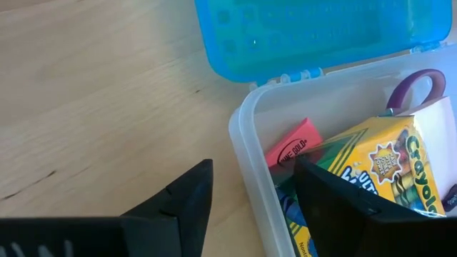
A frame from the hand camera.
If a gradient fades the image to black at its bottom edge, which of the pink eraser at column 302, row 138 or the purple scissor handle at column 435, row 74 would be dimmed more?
the pink eraser
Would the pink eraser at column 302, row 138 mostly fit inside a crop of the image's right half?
yes
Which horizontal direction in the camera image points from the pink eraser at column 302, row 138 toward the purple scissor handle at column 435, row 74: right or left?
right
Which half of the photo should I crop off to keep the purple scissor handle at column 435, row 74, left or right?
left
